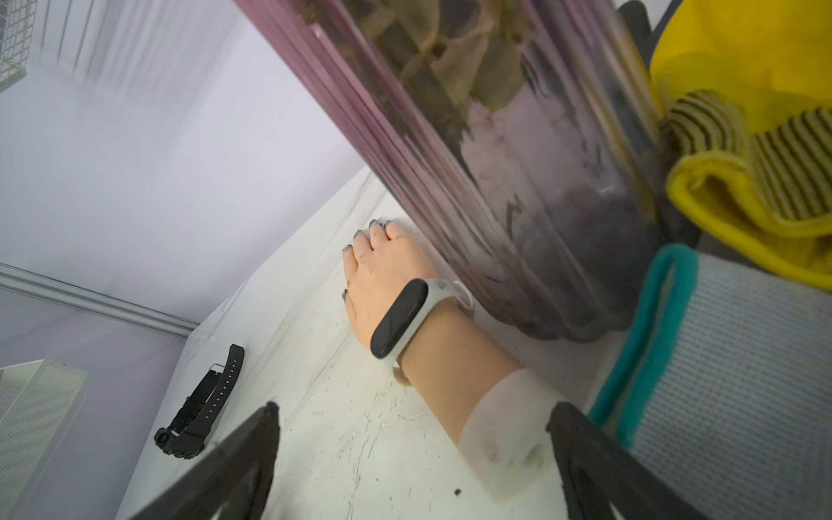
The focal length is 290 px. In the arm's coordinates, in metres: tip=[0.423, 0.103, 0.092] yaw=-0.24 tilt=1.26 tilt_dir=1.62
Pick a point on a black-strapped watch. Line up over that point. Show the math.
Black-strapped watch: pixel (180, 439)
Going straight down, the gripper lands at: (469, 436)
Offset right in the picture ~ -0.407 m
Offset up in the picture ~ 0.038 m
Picture right, in the arm's axes = (cos(yaw), sin(yaw)) = (cos(-0.24), sin(-0.24)) = (0.971, -0.238)
Picture up, in the arm's axes = (-sin(yaw), cos(yaw)) = (0.238, 0.971)
Move = offset right * picture right + offset up * picture up = -0.407 * (0.971, -0.238) + 0.038 * (0.238, 0.971) = (-0.386, 0.134) m
Goal = tip + move = (0.423, 0.103) + (-0.386, 0.134) = (0.037, 0.237) m
Length of the move = sqrt((-0.386)**2 + 0.134**2) = 0.409 m
Already lined up (within 0.02 m)? 0.409 >= 0.02, so no
